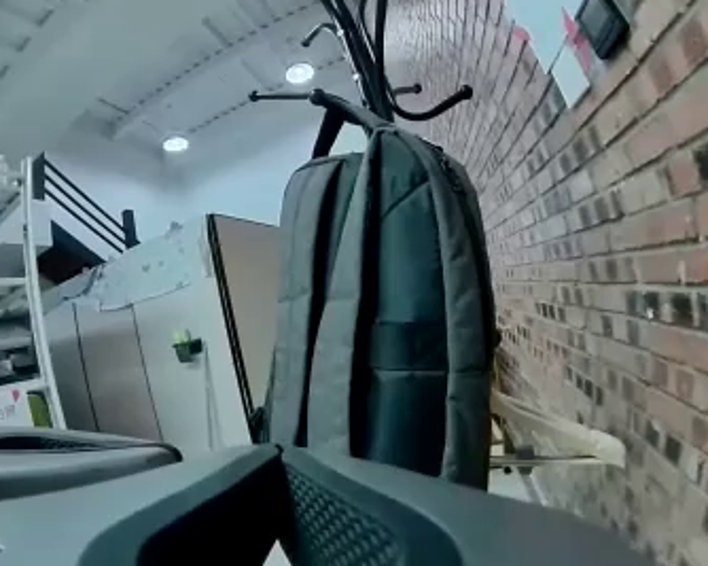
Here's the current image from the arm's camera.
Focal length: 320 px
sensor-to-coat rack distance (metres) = 0.44
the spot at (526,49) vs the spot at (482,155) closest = spot at (526,49)
